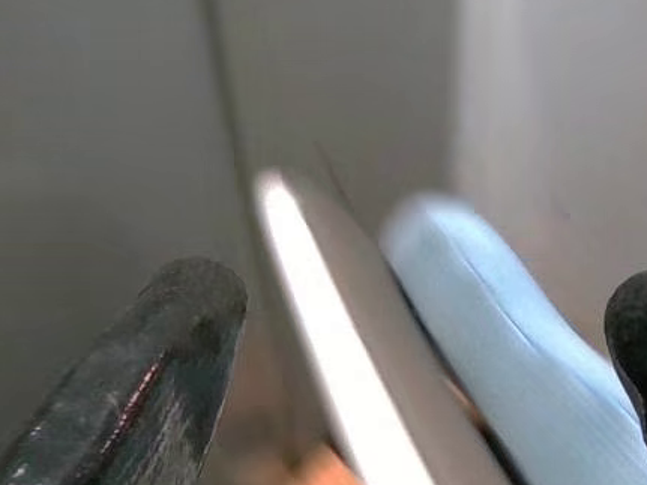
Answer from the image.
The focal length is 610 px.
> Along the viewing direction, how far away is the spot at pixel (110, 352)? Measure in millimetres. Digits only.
70
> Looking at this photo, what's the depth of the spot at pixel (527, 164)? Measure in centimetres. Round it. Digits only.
83
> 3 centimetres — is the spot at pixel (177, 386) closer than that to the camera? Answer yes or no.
no
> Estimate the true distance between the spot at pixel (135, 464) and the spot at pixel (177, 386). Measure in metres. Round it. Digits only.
0.01
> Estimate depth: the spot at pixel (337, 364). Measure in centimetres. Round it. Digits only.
21
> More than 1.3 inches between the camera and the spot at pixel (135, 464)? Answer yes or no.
yes
